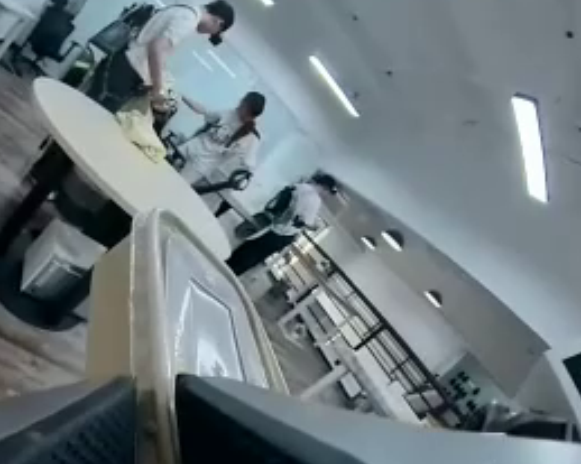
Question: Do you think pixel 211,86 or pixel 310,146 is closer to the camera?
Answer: pixel 211,86

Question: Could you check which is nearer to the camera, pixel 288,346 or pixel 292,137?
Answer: pixel 288,346

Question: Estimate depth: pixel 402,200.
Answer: 19.0 feet

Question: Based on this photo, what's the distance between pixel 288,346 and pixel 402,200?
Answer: 10.1 feet

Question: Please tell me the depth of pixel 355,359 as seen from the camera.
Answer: 6.9 feet

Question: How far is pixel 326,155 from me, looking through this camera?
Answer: 21.4 feet

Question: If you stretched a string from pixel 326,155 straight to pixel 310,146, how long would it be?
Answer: 1.2 feet

